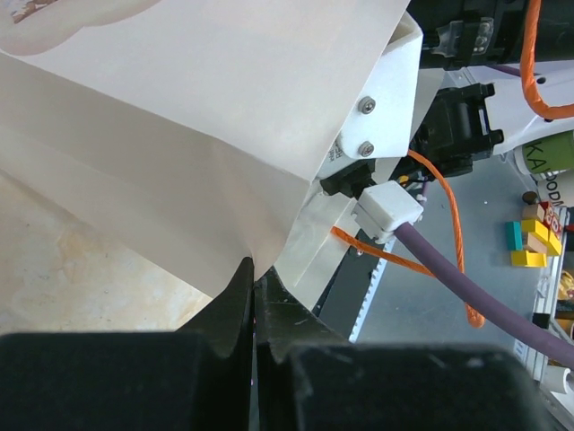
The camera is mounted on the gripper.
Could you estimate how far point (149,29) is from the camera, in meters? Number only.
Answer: 0.118
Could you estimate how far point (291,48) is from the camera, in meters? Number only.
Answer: 0.108
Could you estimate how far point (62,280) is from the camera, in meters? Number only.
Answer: 0.280
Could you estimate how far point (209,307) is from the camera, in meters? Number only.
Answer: 0.094
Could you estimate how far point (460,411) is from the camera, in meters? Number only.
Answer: 0.031
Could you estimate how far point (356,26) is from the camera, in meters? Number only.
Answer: 0.110
